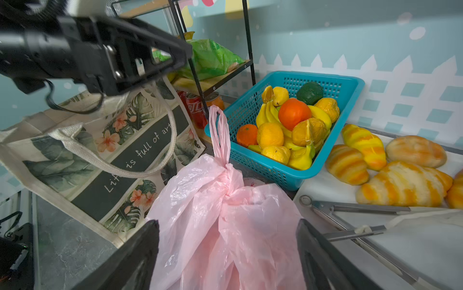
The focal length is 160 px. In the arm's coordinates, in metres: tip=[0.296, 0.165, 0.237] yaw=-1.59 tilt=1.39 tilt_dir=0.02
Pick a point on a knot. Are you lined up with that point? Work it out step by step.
Knot: pixel (229, 173)
Going straight down, the gripper lands at: (244, 278)
Gap right in the picture ~ -0.007 m
Gap up in the picture ~ 0.093 m
Picture right, in the arm's axes = (cos(yaw), sin(yaw)) = (cos(-1.59), sin(-1.59)) = (-0.019, -1.000)
Picture up, in the arm's axes = (-sin(yaw), cos(yaw)) = (1.000, -0.019)
Move = gap right * picture right + gap up * picture up = -0.007 * (-0.019, -1.000) + 0.093 * (1.000, -0.019) = (0.093, 0.005) m
New position = tip + move = (0.296, 0.165) + (0.093, 0.005) = (0.389, 0.170) m
Length of the move = sqrt(0.093**2 + 0.005**2) = 0.093 m
Lined up (within 0.02 m)? 0.093 >= 0.02, so no
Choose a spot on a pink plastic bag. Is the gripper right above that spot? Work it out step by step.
Pink plastic bag: pixel (200, 190)
Going straight down, the gripper lands at: (244, 278)
Gap right in the picture ~ -0.045 m
Gap up in the picture ~ 0.079 m
Picture right, in the arm's axes = (cos(yaw), sin(yaw)) = (cos(-1.59), sin(-1.59)) = (-0.019, -1.000)
Picture up, in the arm's axes = (-sin(yaw), cos(yaw)) = (1.000, -0.019)
Move = gap right * picture right + gap up * picture up = -0.045 * (-0.019, -1.000) + 0.079 * (1.000, -0.019) = (0.080, 0.043) m
New position = tip + move = (0.296, 0.165) + (0.080, 0.043) = (0.376, 0.208) m
Length of the move = sqrt(0.080**2 + 0.043**2) = 0.091 m
Lined up (within 0.02 m)? 0.091 >= 0.02, so no
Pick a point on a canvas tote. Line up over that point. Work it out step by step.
Canvas tote: pixel (100, 161)
Going straight down, the gripper lands at: (244, 278)
Gap right in the picture ~ -0.213 m
Gap up in the picture ~ 0.142 m
Picture right, in the arm's axes = (cos(yaw), sin(yaw)) = (cos(-1.59), sin(-1.59)) = (-0.019, -1.000)
Picture up, in the arm's axes = (-sin(yaw), cos(yaw)) = (1.000, -0.019)
Move = gap right * picture right + gap up * picture up = -0.213 * (-0.019, -1.000) + 0.142 * (1.000, -0.019) = (0.146, 0.210) m
New position = tip + move = (0.296, 0.165) + (0.146, 0.210) = (0.442, 0.375) m
Length of the move = sqrt(0.146**2 + 0.210**2) = 0.256 m
Lined up before the move (within 0.02 m)? 0.256 >= 0.02, so no
